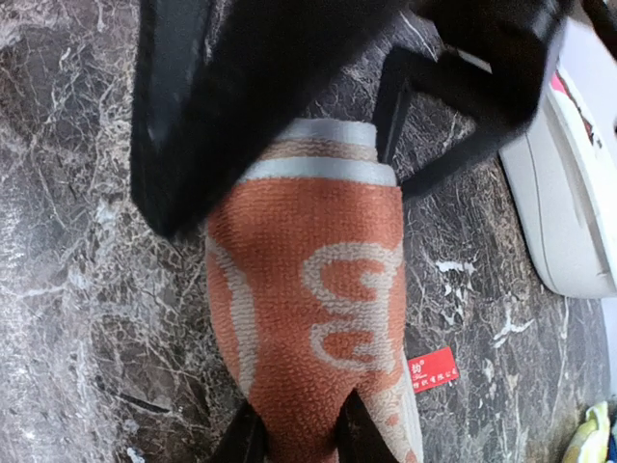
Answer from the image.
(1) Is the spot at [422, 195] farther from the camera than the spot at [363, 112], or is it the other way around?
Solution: The spot at [363, 112]
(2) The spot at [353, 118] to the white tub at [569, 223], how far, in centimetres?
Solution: About 17.8 cm
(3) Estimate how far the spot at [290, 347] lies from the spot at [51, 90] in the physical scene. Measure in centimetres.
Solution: About 14.0 cm
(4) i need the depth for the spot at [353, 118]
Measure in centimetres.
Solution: About 18.0 cm
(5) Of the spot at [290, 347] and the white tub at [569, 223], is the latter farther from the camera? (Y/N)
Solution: Y
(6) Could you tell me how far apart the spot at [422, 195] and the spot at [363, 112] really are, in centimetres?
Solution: About 9.0 cm
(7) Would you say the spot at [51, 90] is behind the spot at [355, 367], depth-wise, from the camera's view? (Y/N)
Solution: Y
